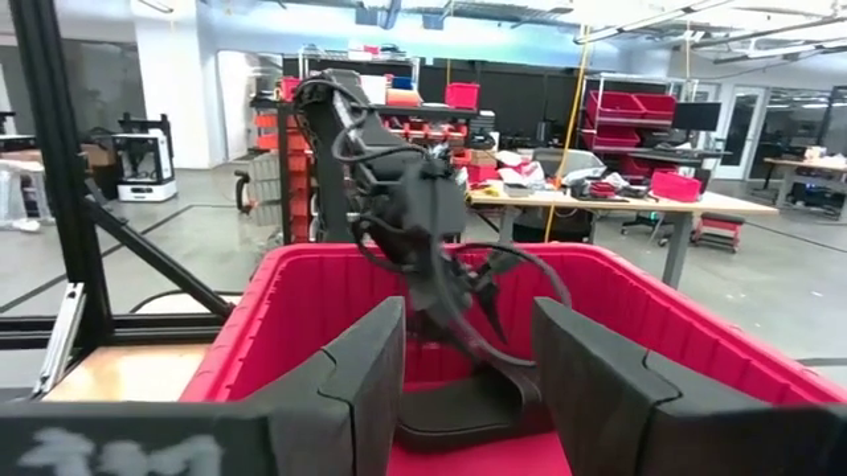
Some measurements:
How far do the arm's fingertips sit from the bin seen at (315, 288), in cm? Digits only.
=> 42.9
